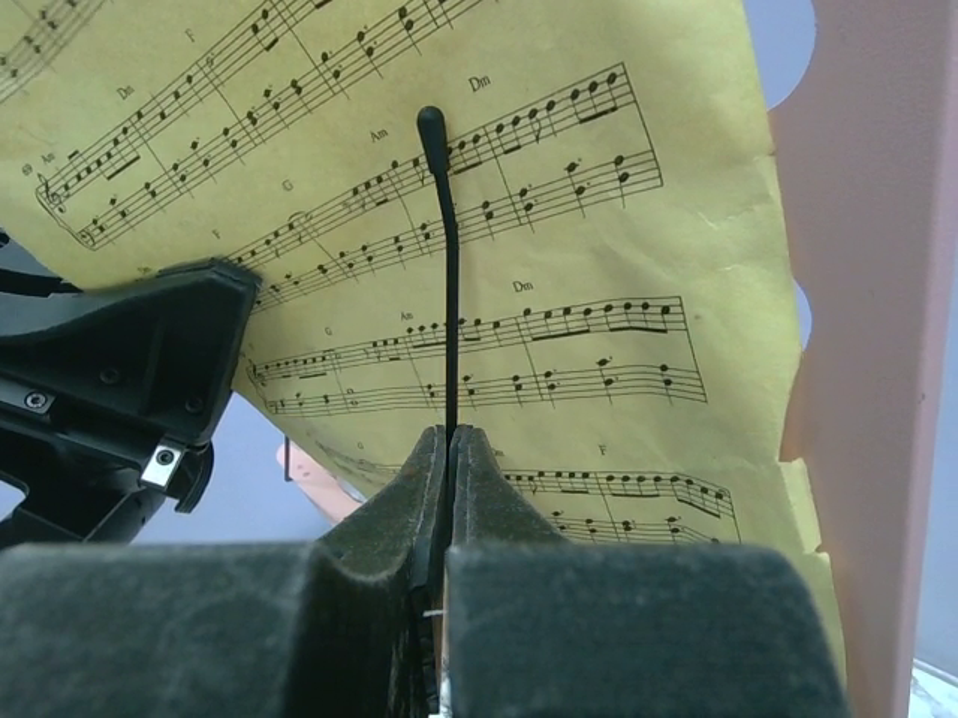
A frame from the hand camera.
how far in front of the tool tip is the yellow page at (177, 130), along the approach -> ~60 millimeters.
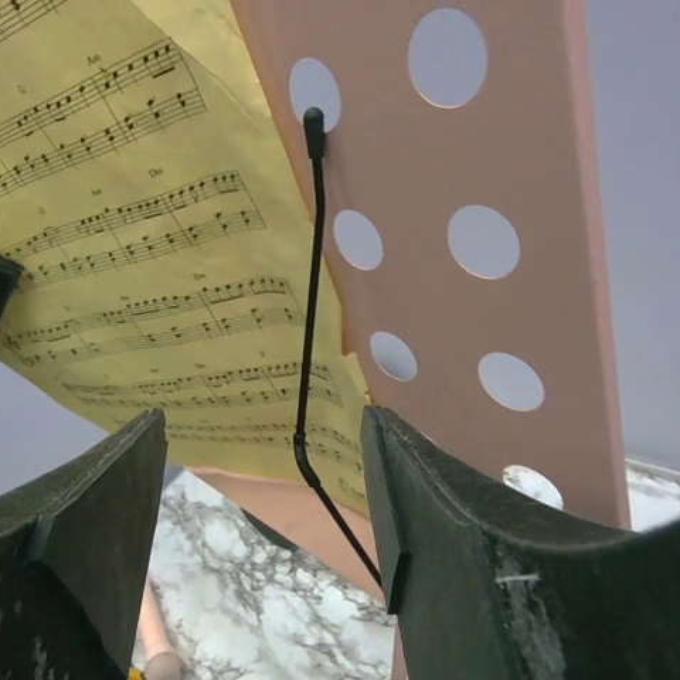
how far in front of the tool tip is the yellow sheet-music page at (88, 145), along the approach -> ~92 millimeters.
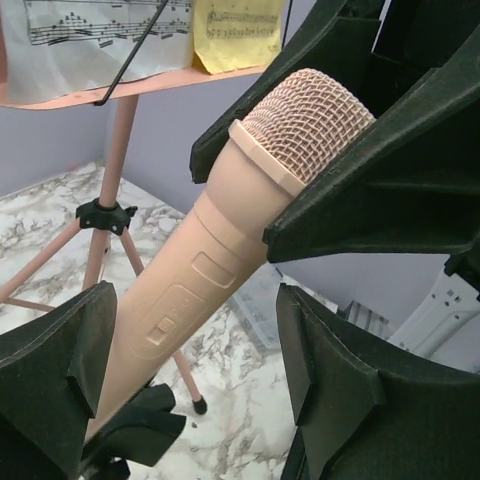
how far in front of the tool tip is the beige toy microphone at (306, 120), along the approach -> ~23 millimeters.
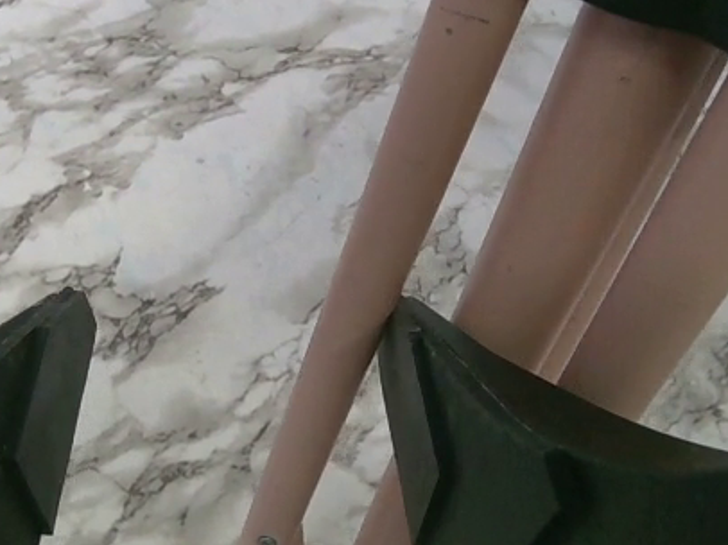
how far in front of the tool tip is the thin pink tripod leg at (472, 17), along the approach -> ~11 millimeters.
